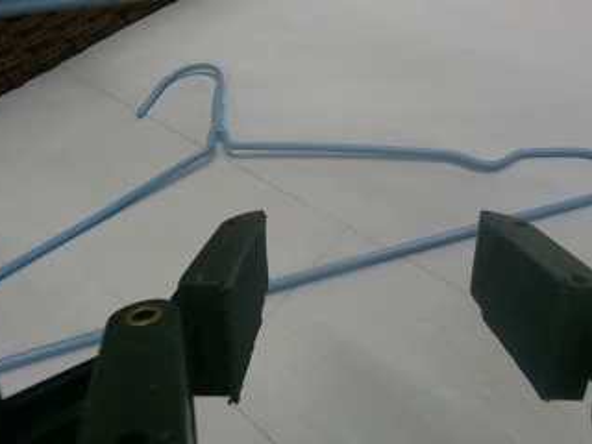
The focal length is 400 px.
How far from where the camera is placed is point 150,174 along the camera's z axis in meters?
0.24

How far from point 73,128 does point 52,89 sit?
5.9cm

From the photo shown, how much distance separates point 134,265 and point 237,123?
0.357ft

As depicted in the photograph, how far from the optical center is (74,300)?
0.647 feet

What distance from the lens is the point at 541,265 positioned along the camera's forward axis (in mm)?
70

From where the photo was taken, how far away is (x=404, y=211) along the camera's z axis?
196 mm

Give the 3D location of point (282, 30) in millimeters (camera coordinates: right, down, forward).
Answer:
(-10, -152, 321)

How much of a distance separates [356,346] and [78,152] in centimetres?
21.3

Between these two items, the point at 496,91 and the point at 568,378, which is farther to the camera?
the point at 496,91

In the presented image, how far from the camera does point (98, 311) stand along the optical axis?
19.1cm

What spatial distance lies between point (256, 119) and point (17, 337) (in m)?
0.17

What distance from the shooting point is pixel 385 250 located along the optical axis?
7.16 inches

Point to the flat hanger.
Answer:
(424, 158)

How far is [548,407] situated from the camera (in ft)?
0.44

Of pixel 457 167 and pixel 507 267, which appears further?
pixel 457 167

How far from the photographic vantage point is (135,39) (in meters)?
0.34

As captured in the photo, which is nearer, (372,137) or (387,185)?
(387,185)

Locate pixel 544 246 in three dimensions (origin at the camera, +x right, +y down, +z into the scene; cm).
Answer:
(5.0, 0.5, 7.6)
